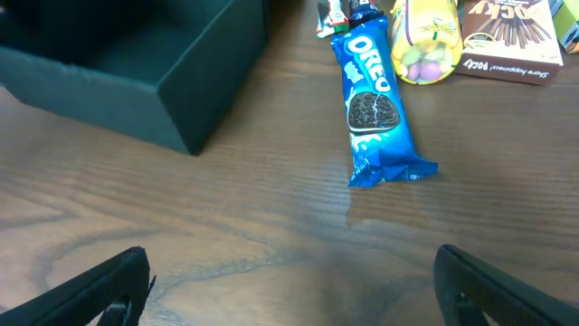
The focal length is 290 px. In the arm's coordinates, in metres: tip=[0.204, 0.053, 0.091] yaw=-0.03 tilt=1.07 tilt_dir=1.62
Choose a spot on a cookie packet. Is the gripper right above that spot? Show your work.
Cookie packet: at (375, 109)
Spot straight below the gripper: (311, 319)
Gap right in the image ≈ 0.055 m
Gap up in the image ≈ 0.127 m
Image right, in the arm's axes = (cos(yaw), sin(yaw)) = (cos(-0.03), sin(-0.03)) = (1.000, -0.030)
Image up, in the arm's axes = (-sin(yaw), cos(yaw)) = (0.030, 1.000)
Move = gap right × image right + gap up × image up = 0.055 × (1.000, -0.030) + 0.127 × (0.030, 1.000) = (0.059, 0.125) m
Goal = tip + move = (0.204, 0.053) + (0.059, 0.125) = (0.263, 0.178) m
Distance to move = √(0.059² + 0.125²) = 0.138 m
Lined up (within 0.02 m)? 0.138 ≥ 0.02, so no
